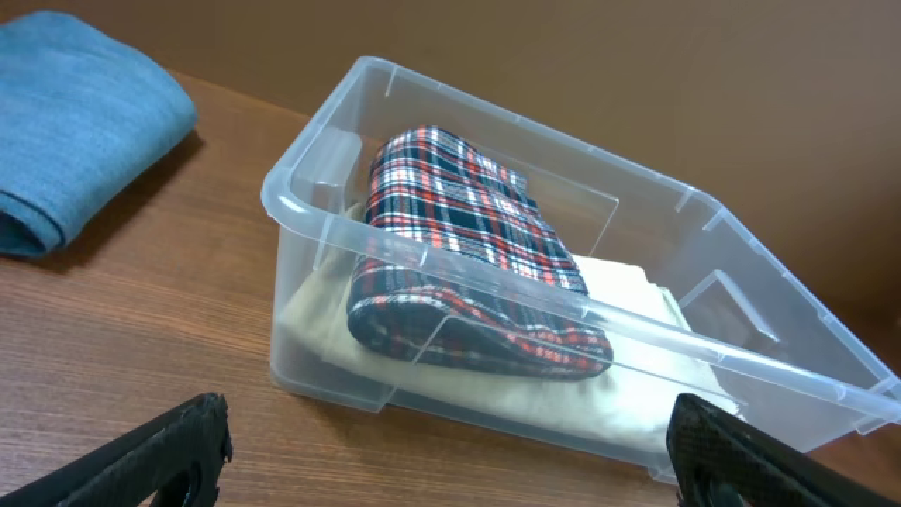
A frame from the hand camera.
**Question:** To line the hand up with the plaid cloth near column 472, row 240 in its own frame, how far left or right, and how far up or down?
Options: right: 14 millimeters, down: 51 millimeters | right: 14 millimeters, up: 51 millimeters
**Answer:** right: 14 millimeters, down: 51 millimeters

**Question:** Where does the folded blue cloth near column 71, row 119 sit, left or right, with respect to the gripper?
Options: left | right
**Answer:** left

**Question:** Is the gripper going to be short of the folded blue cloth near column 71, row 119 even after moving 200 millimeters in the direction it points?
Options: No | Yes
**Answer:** Yes

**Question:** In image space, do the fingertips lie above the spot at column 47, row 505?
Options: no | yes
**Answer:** yes

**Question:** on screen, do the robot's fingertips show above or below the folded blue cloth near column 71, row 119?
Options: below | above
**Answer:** below

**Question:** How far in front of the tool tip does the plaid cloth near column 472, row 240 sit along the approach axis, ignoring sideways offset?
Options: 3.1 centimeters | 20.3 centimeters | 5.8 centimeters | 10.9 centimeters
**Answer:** 20.3 centimeters

